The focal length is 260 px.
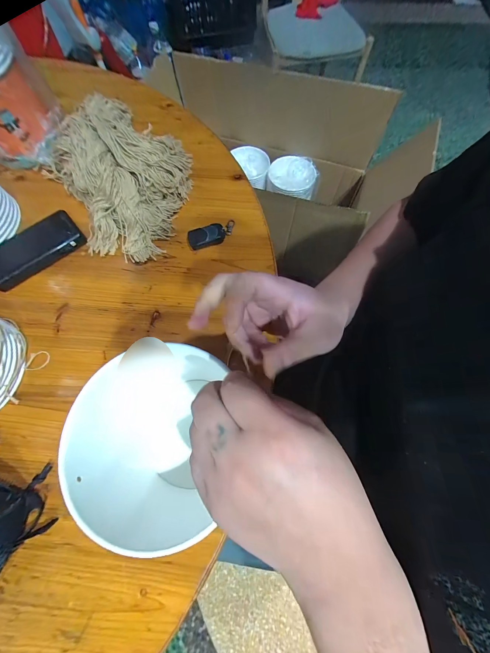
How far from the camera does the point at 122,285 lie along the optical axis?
0.42 meters

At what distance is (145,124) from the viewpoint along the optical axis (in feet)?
1.80

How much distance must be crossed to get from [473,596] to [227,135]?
1127mm

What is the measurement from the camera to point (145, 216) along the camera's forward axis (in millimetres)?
431

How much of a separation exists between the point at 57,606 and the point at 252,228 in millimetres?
555

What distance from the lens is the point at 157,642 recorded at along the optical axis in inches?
10.90

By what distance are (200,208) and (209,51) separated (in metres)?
1.50

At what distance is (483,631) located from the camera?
0.12 metres

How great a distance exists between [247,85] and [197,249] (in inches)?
21.07

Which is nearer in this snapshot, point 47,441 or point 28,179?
point 47,441

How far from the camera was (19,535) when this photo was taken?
0.927ft

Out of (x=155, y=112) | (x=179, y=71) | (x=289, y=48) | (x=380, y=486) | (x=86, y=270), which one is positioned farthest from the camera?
(x=289, y=48)

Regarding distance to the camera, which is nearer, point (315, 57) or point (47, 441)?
point (47, 441)

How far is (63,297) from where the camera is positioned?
1.371 feet

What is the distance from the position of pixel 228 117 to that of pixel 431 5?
6.613 feet

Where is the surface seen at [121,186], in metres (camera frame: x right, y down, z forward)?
(-0.194, -0.219, 0.411)

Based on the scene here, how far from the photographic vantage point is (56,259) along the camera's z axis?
436mm

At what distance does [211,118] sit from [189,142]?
39.4 cm

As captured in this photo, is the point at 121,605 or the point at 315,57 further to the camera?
the point at 315,57

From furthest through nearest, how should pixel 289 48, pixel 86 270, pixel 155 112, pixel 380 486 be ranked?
1. pixel 289 48
2. pixel 155 112
3. pixel 86 270
4. pixel 380 486

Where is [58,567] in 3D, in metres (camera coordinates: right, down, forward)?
(-0.212, 0.274, 0.297)

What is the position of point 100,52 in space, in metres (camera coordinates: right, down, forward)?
(-0.672, -1.276, 1.221)

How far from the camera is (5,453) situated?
33.8 centimetres
